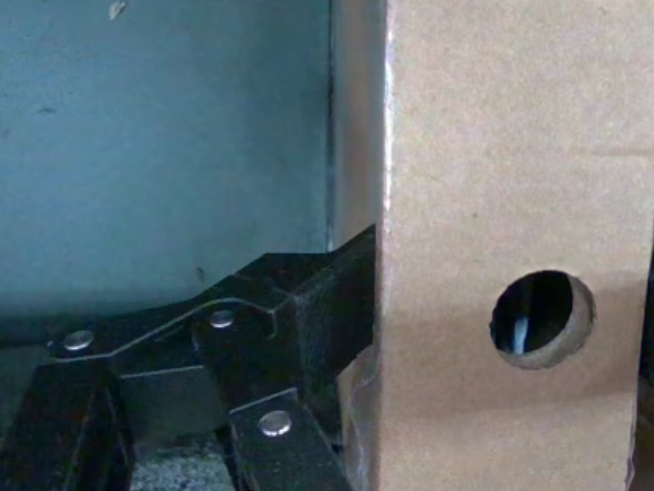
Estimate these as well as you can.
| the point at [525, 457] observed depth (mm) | 129 |
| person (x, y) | not in view |
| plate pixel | not in the image |
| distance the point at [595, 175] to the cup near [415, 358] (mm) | not in frame |
